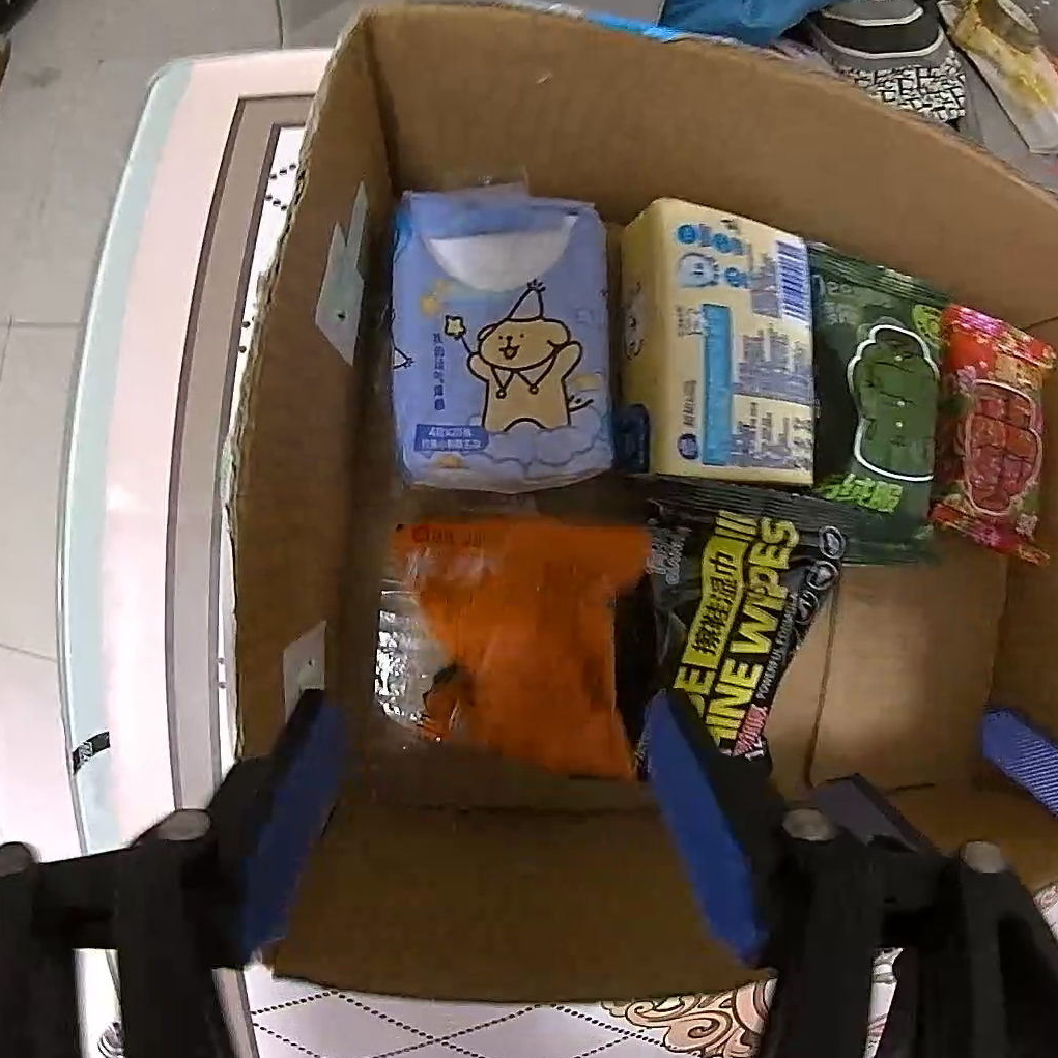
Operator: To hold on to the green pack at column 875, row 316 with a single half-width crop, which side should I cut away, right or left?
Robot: left
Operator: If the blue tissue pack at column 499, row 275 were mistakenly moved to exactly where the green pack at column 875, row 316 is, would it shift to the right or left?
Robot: right
